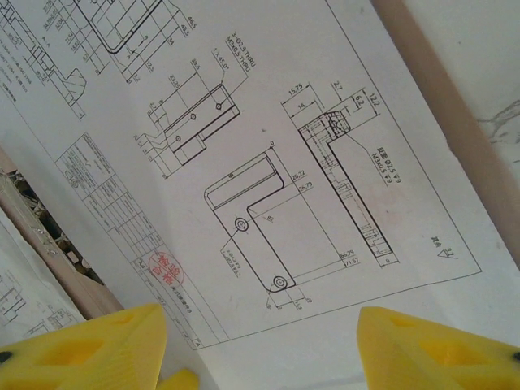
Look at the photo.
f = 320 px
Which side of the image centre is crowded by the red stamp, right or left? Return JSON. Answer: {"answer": "left"}
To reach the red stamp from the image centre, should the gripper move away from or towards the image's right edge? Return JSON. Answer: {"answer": "away from"}
